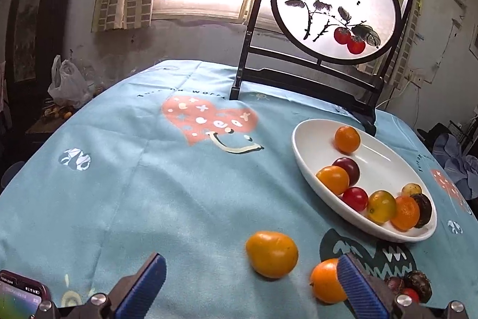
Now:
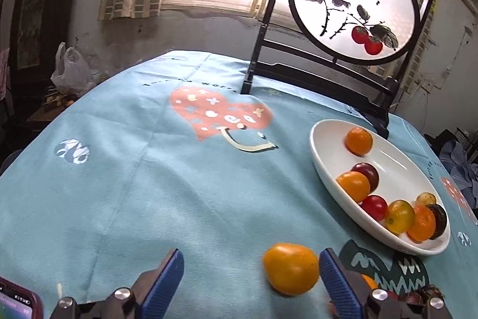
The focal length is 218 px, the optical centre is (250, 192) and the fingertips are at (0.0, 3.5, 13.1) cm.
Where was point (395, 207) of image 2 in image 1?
[376, 197]
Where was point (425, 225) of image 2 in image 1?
[408, 213]
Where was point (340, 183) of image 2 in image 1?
[319, 178]
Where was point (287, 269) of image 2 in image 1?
[266, 253]
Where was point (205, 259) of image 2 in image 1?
[196, 248]
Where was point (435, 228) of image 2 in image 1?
[420, 216]
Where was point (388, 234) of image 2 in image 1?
[370, 224]
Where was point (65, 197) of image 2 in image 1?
[70, 200]
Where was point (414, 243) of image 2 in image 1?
[398, 231]
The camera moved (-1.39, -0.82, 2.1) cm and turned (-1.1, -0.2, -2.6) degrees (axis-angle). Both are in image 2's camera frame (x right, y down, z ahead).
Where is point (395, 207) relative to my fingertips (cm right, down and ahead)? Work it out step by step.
Same point in image 1: (376, 197)
Lens distortion: too large to triangulate
Depth ≈ 20.0 cm
Right of the camera ≈ 15.9 cm
Down from the camera ≈ 1.6 cm
Offset = (right, down, depth) - fingertips = (15.9, 1.6, 20.0) - (0.0, 3.5, 13.1) = (15.9, -1.9, 6.9) cm
Is that point where the fingertips would close? no
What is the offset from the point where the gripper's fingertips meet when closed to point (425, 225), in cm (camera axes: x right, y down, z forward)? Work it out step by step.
Same point in image 1: (408, 213)
Lens distortion: too large to triangulate
Depth ≈ 19.6 cm
Right of the camera ≈ 21.0 cm
Down from the camera ≈ 3.9 cm
Offset = (right, down, depth) - fingertips = (21.0, 3.9, 19.6) - (0.0, 3.5, 13.1) = (21.0, 0.4, 6.5) cm
Is that point where the fingertips would close? no
